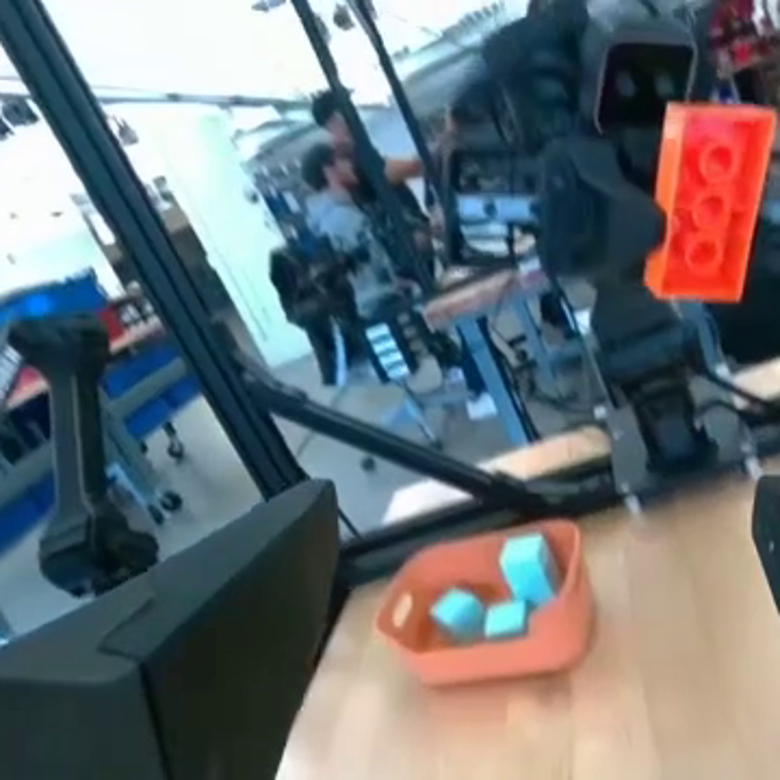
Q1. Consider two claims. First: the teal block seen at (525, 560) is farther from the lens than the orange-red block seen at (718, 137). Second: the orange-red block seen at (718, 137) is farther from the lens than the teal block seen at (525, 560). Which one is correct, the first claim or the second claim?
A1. the first claim

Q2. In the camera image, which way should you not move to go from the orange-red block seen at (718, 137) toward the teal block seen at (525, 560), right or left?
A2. right

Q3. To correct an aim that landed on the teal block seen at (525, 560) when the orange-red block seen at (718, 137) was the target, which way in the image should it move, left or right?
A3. right

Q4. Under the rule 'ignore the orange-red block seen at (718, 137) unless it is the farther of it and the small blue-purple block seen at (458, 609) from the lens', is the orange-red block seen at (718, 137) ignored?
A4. yes

